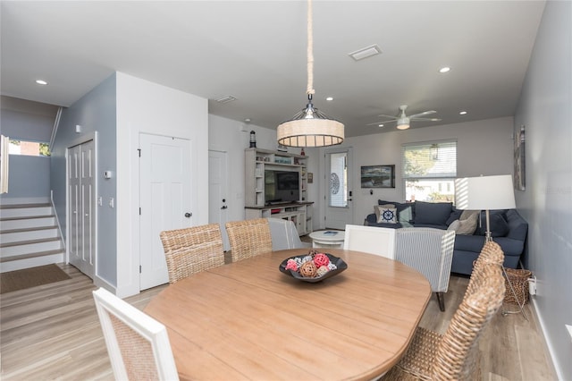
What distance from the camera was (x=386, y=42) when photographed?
245cm

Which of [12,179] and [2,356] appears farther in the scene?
[12,179]

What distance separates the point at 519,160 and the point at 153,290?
5015mm

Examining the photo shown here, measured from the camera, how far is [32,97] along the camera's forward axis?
3.79 meters

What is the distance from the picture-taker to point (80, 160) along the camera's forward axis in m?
3.95

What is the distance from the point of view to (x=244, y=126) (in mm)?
5504

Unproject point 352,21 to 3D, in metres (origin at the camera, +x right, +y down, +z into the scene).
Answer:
(0.53, -1.34, 2.14)

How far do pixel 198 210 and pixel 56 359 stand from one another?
2186 mm

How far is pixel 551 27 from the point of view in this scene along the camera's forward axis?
184 centimetres

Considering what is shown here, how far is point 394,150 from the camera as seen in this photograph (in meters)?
6.44

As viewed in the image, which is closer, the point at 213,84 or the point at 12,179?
the point at 213,84

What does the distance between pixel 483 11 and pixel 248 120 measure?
394cm

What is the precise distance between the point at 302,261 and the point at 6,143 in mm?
2426

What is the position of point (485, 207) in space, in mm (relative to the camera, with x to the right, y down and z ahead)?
(1905, 166, 2576)

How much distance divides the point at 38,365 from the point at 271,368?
7.40 feet

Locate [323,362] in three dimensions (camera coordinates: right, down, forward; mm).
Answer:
(115, 523, 821)

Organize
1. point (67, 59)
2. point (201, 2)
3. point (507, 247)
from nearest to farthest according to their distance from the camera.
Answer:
point (201, 2), point (67, 59), point (507, 247)

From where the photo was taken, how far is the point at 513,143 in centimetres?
503

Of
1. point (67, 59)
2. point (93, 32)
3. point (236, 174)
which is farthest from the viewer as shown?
point (236, 174)

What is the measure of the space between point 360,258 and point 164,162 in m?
2.80

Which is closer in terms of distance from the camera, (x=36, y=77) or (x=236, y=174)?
(x=36, y=77)

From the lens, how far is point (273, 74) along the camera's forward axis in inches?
123

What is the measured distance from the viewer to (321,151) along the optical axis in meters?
7.66
